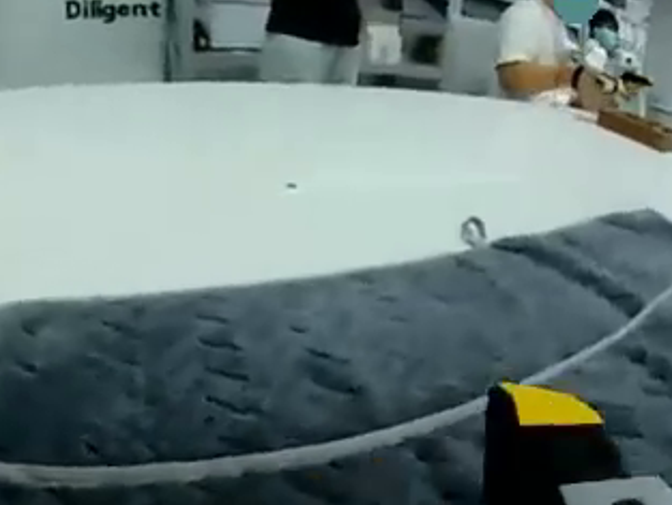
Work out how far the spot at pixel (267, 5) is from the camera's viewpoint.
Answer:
Depth: 205.1 centimeters.
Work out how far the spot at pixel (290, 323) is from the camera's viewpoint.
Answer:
Depth: 23.1 centimeters.
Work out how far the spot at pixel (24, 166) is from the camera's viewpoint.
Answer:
Depth: 36.3 centimeters.
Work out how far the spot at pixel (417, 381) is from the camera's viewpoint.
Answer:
Depth: 20.6 centimeters.
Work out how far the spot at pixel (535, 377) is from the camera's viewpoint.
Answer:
Depth: 21.6 centimeters.
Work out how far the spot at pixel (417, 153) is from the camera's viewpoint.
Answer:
Depth: 56.5 centimeters.
